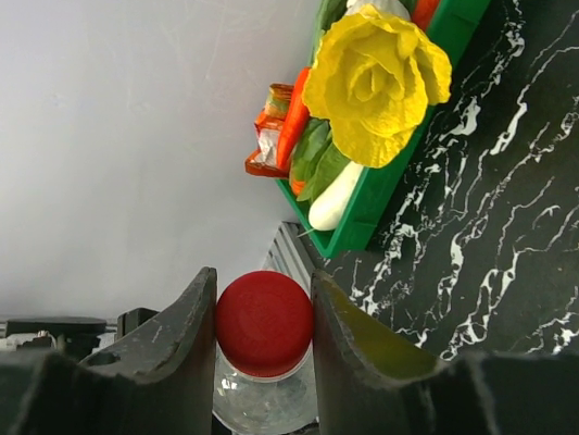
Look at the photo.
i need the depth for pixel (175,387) 7.4 centimeters
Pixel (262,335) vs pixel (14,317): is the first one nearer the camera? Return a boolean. true
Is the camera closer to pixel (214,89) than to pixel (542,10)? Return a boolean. false
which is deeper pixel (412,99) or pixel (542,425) pixel (412,99)
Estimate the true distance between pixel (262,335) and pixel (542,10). 41.9 centimeters
